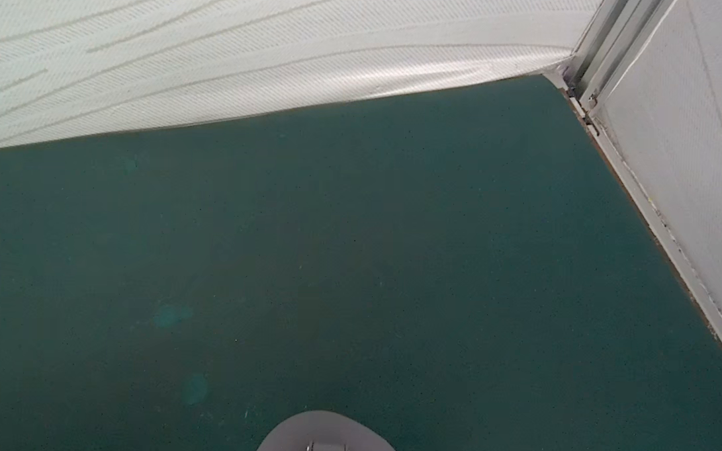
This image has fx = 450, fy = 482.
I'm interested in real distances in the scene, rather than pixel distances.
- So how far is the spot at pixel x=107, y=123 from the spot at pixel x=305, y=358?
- 8.5 inches
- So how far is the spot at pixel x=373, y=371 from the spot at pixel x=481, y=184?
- 5.7 inches
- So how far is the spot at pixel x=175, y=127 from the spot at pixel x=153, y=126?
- 0.7 inches
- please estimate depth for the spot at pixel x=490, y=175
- 12.5 inches
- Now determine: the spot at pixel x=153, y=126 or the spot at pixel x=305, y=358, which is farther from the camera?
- the spot at pixel x=153, y=126
